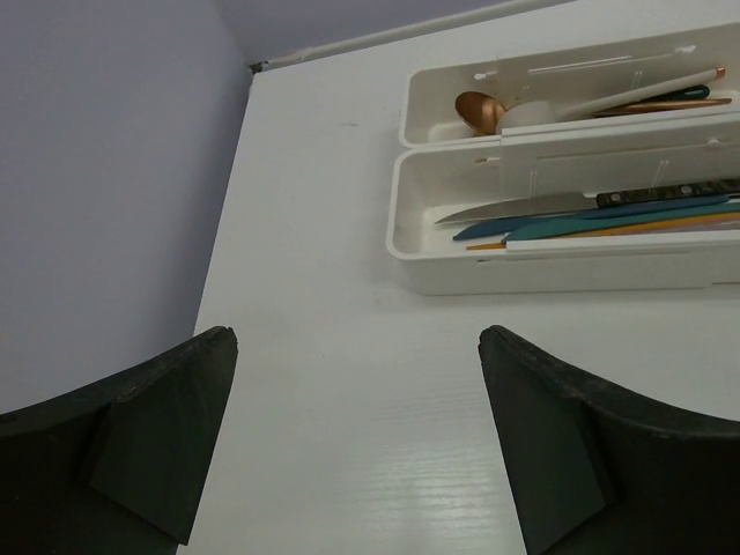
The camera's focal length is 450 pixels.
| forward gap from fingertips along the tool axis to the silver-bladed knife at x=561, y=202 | 18.4 centimeters |
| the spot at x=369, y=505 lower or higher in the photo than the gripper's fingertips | Lower |
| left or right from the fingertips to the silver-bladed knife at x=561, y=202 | Right |
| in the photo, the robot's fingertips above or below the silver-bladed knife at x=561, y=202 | Below |
